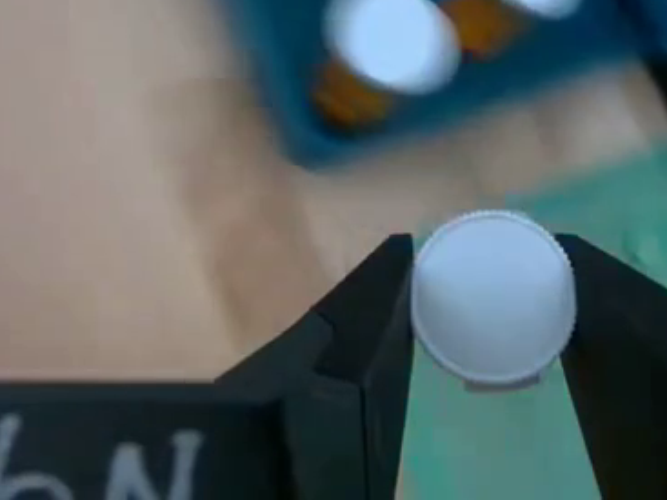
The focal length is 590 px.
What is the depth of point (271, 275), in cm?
25.1
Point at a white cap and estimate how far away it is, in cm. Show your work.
Pixel: (493, 284)
Endpoints: (493, 211), (493, 386)
Apparent size = 386 - 211 = 175 px
True size ≈ 2.6 cm
Distance = focal length × true size / apparent size = 590 × 2.6 / 175 = 8.8 cm
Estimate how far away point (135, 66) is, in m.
0.253
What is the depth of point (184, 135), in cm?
25.3
